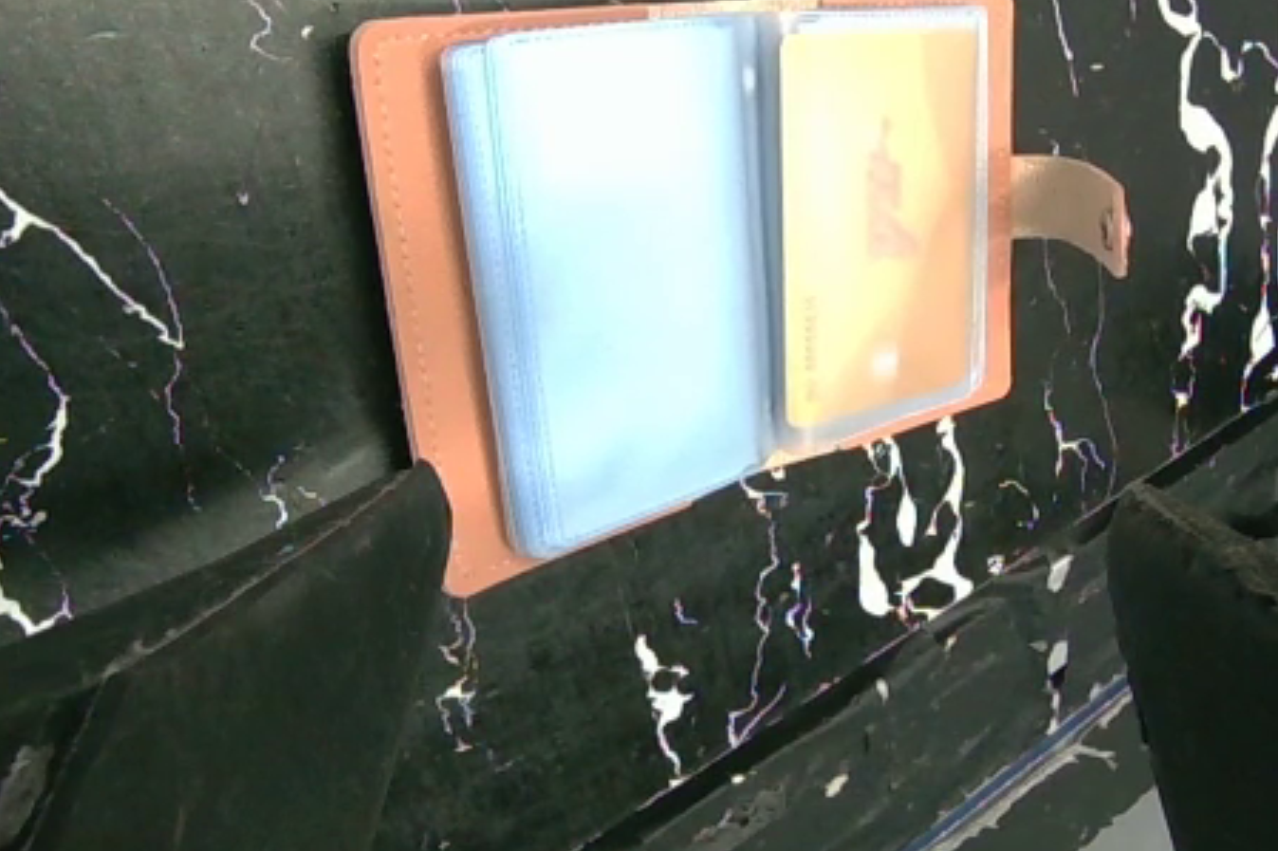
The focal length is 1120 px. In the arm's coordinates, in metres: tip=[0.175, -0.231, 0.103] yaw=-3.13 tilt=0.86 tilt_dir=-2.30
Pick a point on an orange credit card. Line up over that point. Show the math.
Orange credit card: at (883, 166)
Going straight down, the gripper lands at: (531, 377)
Error right in the image ≈ 0.086 m
Error up in the image ≈ 0.033 m
Image right, in the arm's axes = (cos(yaw), sin(yaw)) = (cos(-3.13), sin(-3.13)) = (-1.000, -0.012)
Image up, in the arm's axes = (-sin(yaw), cos(yaw)) = (0.012, -1.000)
Move = error right * image right + error up * image up = 0.086 * (-1.000, -0.012) + 0.033 * (0.012, -1.000) = (-0.086, -0.034) m
New position = tip + move = (0.175, -0.231) + (-0.086, -0.034) = (0.089, -0.265) m
Length of the move = sqrt((-0.086)^2 + (-0.034)^2) = 0.092 m
Already lined up (within 0.02 m)? 0.092 >= 0.02, so no
